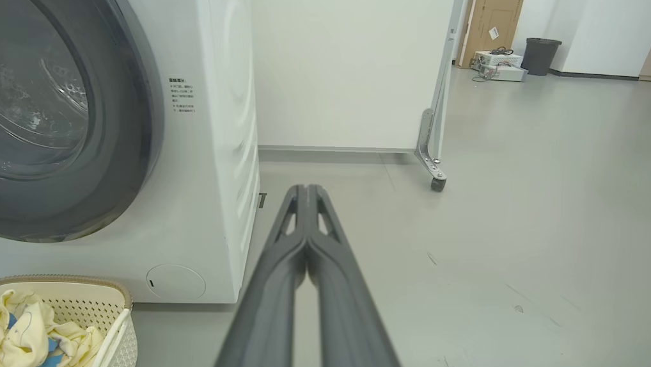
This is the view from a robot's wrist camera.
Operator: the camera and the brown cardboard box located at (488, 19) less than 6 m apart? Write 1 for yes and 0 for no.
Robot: 1
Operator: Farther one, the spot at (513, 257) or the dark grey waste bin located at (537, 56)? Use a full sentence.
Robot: Depth comparison of the spot at (513, 257) and the dark grey waste bin located at (537, 56): the farther is the dark grey waste bin located at (537, 56).
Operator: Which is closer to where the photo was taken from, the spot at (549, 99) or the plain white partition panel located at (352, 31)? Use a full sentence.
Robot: In the comparison between the spot at (549, 99) and the plain white partition panel located at (352, 31), the closer to the camera is the plain white partition panel located at (352, 31).
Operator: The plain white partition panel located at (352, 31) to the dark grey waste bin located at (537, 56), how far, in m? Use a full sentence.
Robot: The distance from the plain white partition panel located at (352, 31) to the dark grey waste bin located at (537, 56) is 2.451 m.
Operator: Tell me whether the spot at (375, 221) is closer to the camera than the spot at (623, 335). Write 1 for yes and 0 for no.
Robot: 0
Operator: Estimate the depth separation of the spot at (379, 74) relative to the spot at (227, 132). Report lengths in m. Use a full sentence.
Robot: The additional distance from the camera to the spot at (379, 74), beyond the spot at (227, 132), is 0.517 m.
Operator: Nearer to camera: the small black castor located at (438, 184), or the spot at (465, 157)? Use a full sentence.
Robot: Weighing the small black castor located at (438, 184) against the spot at (465, 157) for camera distance, the nearer is the small black castor located at (438, 184).
